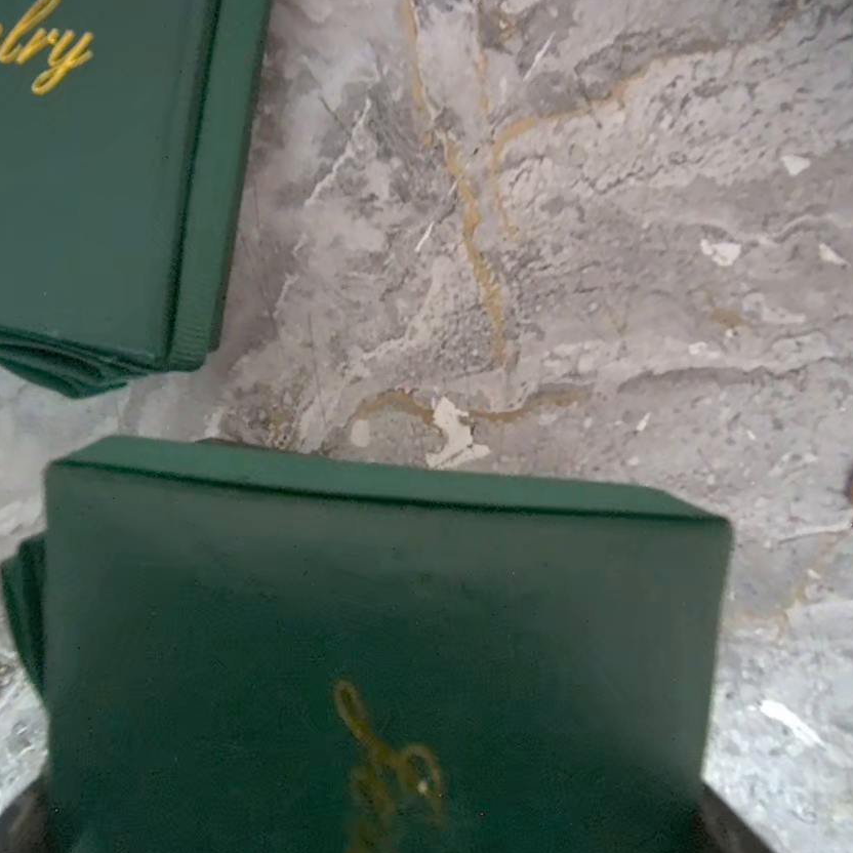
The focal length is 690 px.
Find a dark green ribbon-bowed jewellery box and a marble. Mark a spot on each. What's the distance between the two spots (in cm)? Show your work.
Dark green ribbon-bowed jewellery box: pixel (377, 679), depth ~ 8.3 cm
Marble: pixel (664, 170), depth ~ 13.3 cm
Difference across the image ~ 9.4 cm
Depth difference = 13.3 - 8.3 = 5.0 cm
Distance = sqrt(difference across the image**2 + depth difference**2) = sqrt(9.4**2 + 5.0**2) = 10.6 cm
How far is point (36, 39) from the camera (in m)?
0.11
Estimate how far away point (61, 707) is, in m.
0.08
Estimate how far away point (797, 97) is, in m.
0.13
